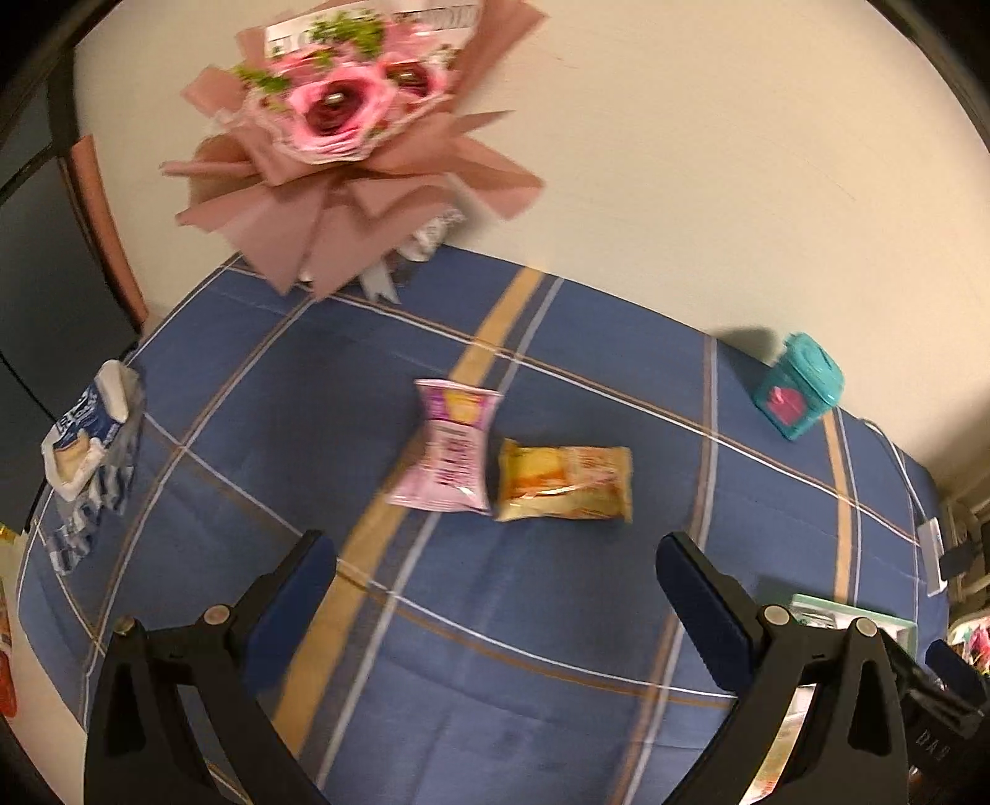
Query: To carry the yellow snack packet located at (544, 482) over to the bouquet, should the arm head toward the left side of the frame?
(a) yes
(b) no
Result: a
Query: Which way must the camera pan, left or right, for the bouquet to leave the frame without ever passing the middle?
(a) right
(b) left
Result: a
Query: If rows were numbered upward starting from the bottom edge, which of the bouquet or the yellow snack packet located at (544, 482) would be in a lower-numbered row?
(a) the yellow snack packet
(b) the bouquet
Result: a
